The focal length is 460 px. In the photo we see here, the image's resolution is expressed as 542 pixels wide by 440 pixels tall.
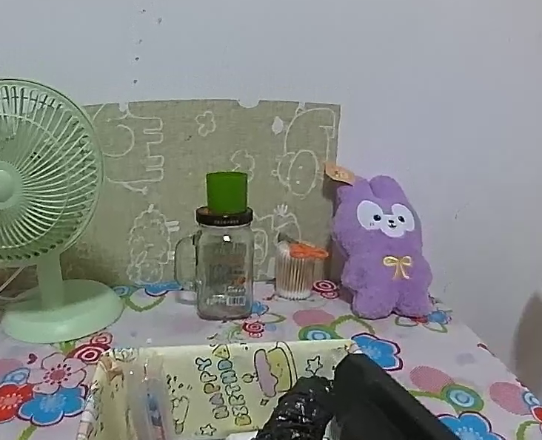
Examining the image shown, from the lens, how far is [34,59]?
583 millimetres

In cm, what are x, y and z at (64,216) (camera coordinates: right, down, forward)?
(-21.6, -1.1, 45.0)

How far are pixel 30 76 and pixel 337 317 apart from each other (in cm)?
56.0

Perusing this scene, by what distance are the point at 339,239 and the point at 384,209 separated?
80mm

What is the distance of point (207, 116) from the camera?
2.150 feet

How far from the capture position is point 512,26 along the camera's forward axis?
695mm

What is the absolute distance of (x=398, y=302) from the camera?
604mm

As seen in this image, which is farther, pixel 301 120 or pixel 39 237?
pixel 301 120

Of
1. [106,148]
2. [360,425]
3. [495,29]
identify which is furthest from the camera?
[495,29]

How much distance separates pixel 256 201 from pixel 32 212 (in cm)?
35.0

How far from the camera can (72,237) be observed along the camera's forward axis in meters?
0.47

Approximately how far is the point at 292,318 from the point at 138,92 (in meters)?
0.39

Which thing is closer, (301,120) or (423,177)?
(301,120)

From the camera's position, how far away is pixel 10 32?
56.4 centimetres

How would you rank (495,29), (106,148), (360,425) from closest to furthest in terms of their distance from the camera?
(360,425) → (106,148) → (495,29)

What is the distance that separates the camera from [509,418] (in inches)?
15.36

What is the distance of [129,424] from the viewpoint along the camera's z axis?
1.023 ft

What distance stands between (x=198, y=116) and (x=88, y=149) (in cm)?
23.3

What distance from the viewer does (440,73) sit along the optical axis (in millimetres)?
697

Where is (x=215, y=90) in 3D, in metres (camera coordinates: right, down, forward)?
(-0.075, -0.192, 0.647)

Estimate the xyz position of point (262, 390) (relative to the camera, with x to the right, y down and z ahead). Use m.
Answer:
(-0.005, 0.128, 0.329)

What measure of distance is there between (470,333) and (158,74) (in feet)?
1.85

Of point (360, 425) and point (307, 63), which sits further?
point (307, 63)
